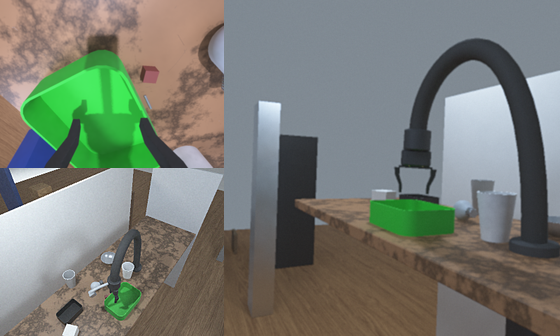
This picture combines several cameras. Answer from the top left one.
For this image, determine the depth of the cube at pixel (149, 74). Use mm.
193 mm.

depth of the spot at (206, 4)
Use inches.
6.8 in.

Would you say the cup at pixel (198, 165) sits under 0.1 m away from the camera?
No.

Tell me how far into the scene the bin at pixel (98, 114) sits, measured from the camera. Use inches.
9.6 in.

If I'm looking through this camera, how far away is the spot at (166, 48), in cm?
19.6 cm.

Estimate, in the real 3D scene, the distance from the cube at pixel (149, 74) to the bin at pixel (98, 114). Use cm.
11.3 cm.

